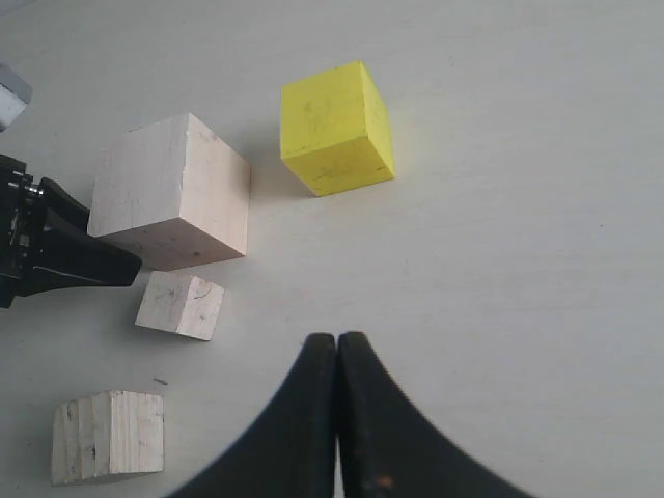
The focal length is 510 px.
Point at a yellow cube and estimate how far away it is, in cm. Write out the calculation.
Position in the image: (335, 121)
Endpoints: (319, 73), (348, 189)
Apparent span = √((348 - 319)² + (189 - 73)²) = 120 px
Physical span ≈ 8.2 cm
Distance from the camera = focal length · physical span / apparent span = 510 · 8.2 / 120 = 34.9 cm
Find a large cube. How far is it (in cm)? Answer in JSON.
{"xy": [171, 186], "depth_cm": 33.4}
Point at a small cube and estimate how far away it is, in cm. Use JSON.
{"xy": [107, 433], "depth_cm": 32.2}
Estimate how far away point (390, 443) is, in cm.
7.3
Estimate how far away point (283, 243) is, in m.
0.381
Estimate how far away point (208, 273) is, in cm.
40.0
